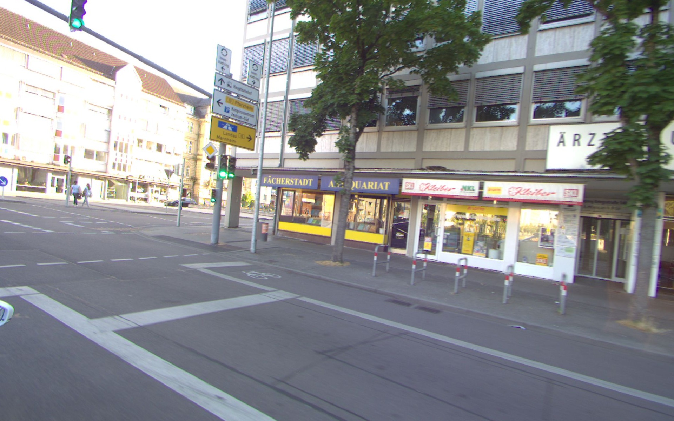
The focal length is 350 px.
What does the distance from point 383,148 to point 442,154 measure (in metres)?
2.51

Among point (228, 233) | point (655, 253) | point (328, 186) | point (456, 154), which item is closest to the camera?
point (655, 253)

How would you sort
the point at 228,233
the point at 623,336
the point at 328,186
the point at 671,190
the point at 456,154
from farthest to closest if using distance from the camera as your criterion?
the point at 228,233, the point at 328,186, the point at 456,154, the point at 671,190, the point at 623,336

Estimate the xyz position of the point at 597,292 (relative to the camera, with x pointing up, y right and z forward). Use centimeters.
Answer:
(-201, 746, 997)

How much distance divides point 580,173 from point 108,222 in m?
19.4

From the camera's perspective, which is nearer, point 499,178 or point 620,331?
point 620,331

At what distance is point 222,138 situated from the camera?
40.9 feet

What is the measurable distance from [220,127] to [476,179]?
29.5 feet

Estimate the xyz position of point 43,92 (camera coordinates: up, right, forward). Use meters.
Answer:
(14.99, -36.15, 42.40)

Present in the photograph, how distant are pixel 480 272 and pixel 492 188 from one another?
2.86 metres

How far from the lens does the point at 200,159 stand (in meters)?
64.7

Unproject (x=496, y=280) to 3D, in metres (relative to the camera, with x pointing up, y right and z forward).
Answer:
(-1.73, 4.70, 10.30)

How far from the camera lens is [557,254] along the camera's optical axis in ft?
36.5

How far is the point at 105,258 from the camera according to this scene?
311 inches

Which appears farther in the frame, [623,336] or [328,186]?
[328,186]

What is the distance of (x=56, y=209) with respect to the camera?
65.9 ft

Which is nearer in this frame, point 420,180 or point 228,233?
point 420,180

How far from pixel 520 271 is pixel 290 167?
11015mm

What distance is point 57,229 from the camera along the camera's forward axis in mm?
12123

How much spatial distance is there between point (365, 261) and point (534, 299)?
5045 mm

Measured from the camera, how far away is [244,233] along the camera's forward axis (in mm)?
17283

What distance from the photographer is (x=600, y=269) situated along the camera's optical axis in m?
14.6

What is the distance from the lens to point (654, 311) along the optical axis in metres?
8.22
